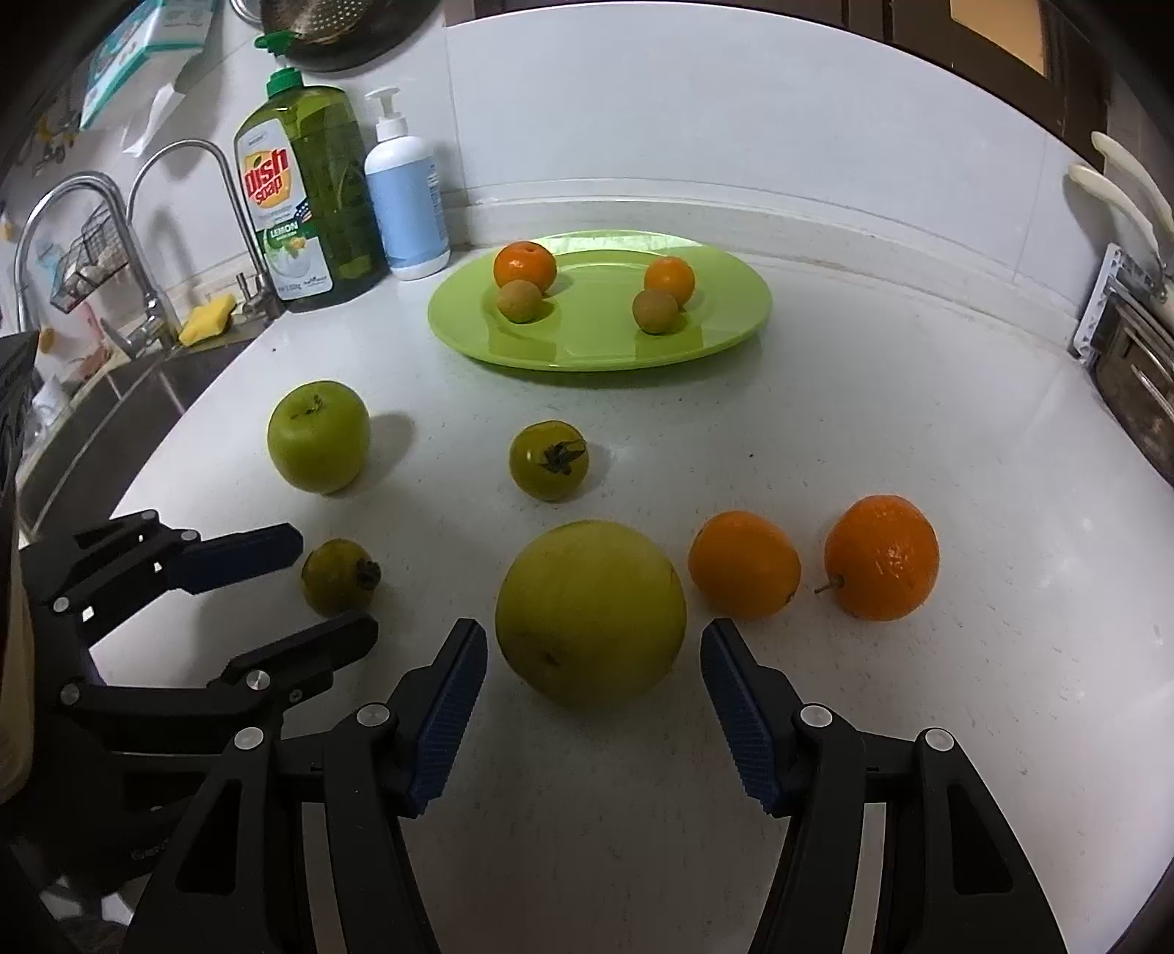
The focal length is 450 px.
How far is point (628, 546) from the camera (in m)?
0.11
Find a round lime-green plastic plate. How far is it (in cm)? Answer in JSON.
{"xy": [588, 329], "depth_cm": 25.1}
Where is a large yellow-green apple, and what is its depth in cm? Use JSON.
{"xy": [588, 604], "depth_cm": 9.8}
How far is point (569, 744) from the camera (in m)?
0.12
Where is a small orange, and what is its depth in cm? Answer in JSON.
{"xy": [523, 260], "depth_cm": 25.9}
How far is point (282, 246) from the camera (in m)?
0.28
